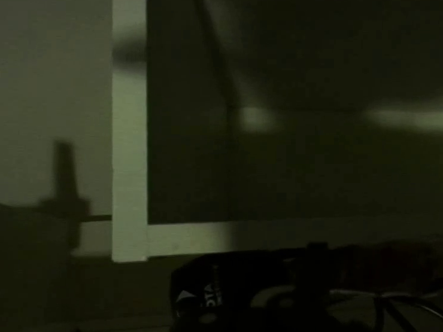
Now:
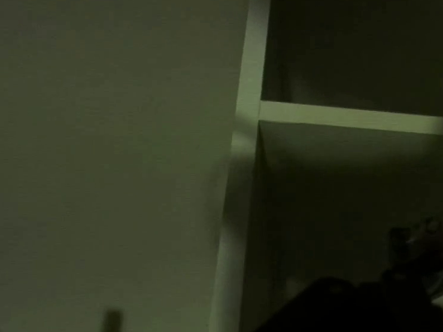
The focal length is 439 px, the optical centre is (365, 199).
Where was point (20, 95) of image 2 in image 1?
out of view
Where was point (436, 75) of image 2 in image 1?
out of view
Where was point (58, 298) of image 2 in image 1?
out of view
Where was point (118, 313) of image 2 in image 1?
[69, 146]
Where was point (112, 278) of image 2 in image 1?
[54, 108]
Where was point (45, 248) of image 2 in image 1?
out of view
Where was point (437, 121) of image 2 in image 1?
out of view
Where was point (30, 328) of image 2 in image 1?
out of view
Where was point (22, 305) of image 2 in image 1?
out of view
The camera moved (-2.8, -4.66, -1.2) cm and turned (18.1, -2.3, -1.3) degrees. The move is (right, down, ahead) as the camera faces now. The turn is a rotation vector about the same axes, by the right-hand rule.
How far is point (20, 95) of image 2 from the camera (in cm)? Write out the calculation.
In image 1: out of view, so can't triangulate
Depth ~ 57.3 cm
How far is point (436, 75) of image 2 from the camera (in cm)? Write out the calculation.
In image 1: out of view, so can't triangulate
Depth ~ 48.8 cm
